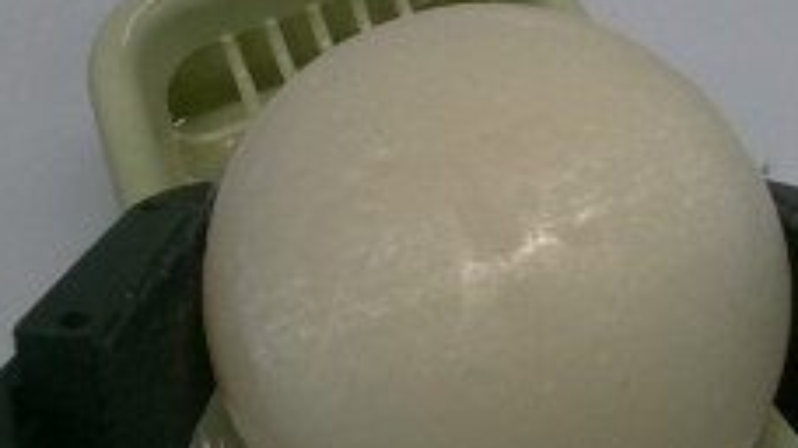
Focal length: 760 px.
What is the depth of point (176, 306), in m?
0.079
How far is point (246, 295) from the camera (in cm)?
7.7
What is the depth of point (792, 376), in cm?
8.6
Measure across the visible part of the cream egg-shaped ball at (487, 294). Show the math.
Real size ≈ 6.1 cm
Edge pixels: (204, 294), (789, 294)
Apparent size = 789 - 204 = 585 px
